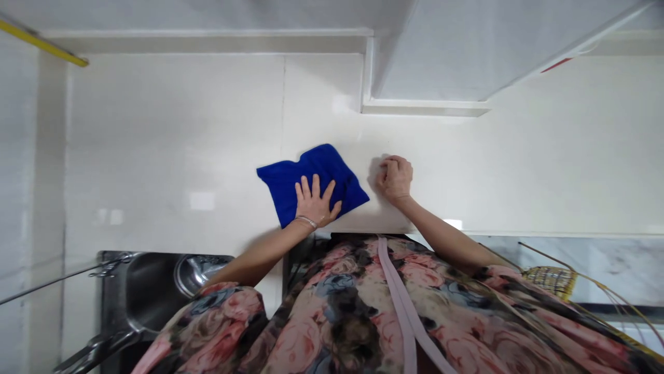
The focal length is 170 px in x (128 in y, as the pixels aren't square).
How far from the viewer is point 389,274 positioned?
23.2 cm

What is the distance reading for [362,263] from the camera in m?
0.282

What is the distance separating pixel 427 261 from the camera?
0.840ft

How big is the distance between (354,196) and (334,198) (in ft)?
0.164

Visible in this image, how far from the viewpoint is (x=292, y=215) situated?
41.4 cm

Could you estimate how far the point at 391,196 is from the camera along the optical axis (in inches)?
15.30

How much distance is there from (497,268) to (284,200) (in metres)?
0.415

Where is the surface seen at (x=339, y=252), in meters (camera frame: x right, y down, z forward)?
(0.005, 0.183, 0.358)

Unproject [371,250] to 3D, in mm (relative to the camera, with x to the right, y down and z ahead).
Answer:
(68, 163, 331)

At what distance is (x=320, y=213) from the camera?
1.308ft

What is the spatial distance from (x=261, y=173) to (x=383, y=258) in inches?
14.11

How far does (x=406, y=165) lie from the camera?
0.388 metres

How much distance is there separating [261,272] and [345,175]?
31.2 centimetres

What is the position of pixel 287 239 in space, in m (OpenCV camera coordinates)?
(-0.105, 0.147, 0.357)

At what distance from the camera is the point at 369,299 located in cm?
19.2

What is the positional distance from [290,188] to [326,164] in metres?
0.116

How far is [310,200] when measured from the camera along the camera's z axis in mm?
408

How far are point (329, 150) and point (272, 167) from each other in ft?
0.492
